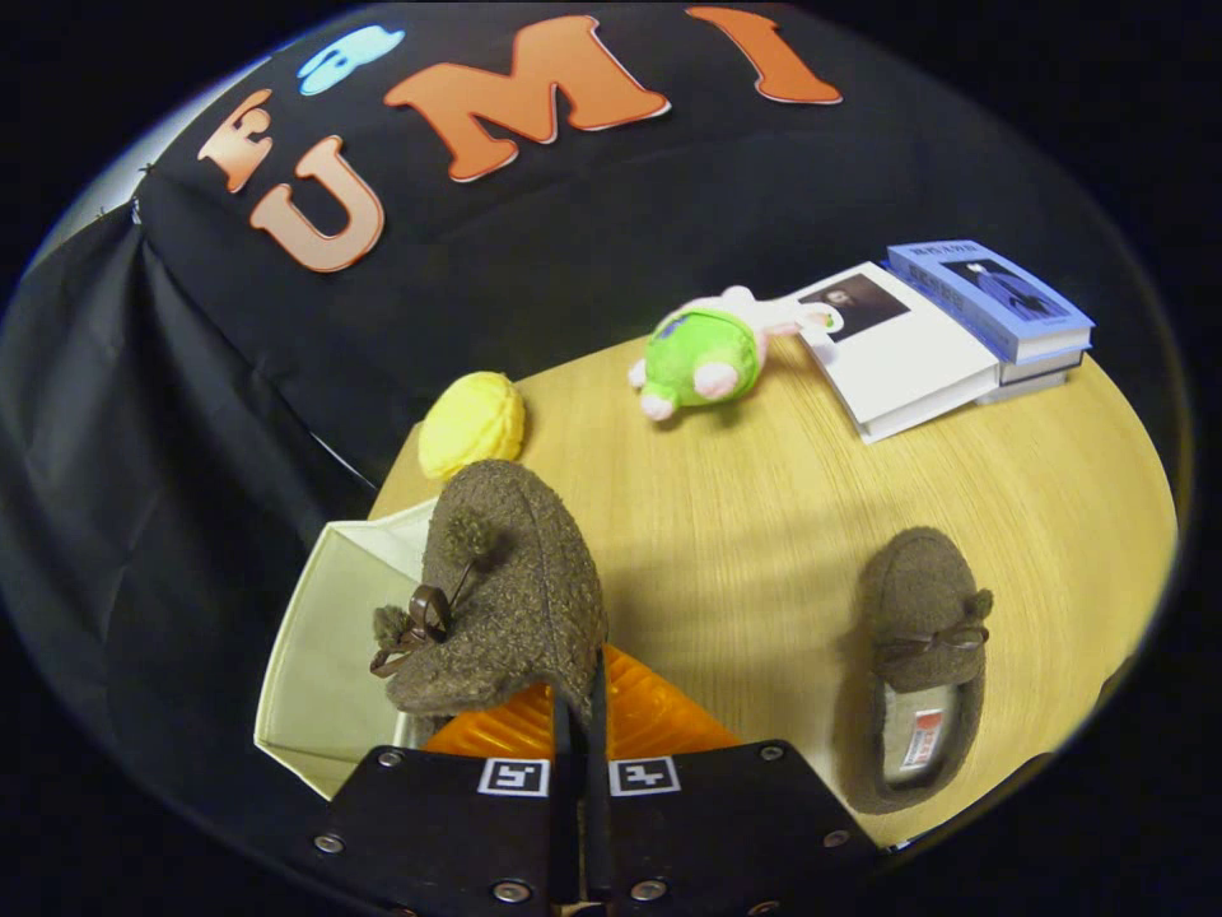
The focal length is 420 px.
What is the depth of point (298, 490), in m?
0.832
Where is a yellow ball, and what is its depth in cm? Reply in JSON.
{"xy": [472, 424], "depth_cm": 50.1}
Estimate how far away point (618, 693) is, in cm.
10.3
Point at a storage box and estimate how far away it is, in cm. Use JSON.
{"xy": [329, 675], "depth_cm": 28.3}
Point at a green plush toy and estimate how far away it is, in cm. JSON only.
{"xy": [705, 357], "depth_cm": 35.4}
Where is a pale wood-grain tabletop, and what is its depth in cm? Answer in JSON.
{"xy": [775, 510], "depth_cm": 32.5}
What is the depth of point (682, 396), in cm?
41.3
